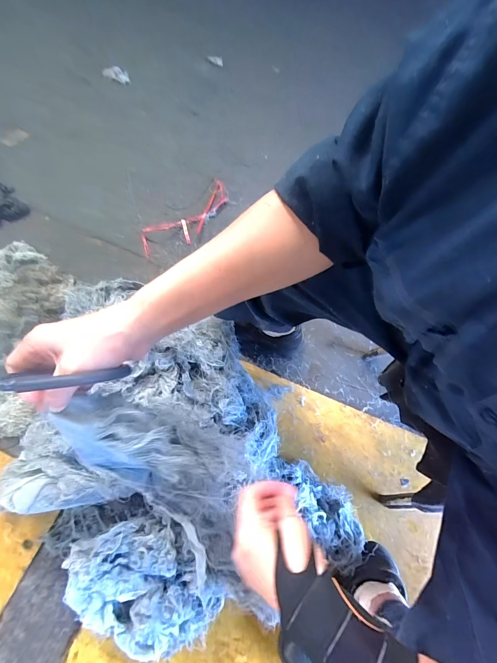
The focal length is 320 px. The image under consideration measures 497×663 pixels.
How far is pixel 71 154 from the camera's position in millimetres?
1114

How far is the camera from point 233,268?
0.959 ft

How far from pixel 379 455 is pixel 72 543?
0.64 m

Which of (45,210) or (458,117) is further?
(45,210)

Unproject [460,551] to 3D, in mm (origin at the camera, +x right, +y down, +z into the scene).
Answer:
(222, 231, 334)

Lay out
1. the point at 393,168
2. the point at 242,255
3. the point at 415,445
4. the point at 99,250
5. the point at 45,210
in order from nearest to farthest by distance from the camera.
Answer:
the point at 393,168 < the point at 242,255 < the point at 415,445 < the point at 99,250 < the point at 45,210

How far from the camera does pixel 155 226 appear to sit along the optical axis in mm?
925

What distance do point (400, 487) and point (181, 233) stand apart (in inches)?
33.83

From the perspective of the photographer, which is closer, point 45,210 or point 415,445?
point 415,445

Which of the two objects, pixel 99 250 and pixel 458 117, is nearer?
pixel 458 117

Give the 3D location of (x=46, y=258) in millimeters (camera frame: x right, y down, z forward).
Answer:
(-553, -199, 873)

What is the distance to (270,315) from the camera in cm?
44.5

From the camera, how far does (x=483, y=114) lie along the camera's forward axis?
0.18 meters

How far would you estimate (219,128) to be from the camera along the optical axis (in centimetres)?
109.4

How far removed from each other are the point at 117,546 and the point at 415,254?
628 mm

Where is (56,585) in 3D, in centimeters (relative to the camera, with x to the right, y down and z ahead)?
(-37.3, 49.4, 61.9)

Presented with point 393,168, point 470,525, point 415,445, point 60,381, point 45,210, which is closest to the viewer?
point 393,168

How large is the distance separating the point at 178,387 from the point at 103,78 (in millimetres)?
1275

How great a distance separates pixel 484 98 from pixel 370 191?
79mm

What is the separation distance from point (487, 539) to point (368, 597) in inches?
11.61

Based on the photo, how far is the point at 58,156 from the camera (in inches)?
44.24

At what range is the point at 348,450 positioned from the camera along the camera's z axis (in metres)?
0.73

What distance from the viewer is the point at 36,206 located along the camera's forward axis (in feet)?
3.29
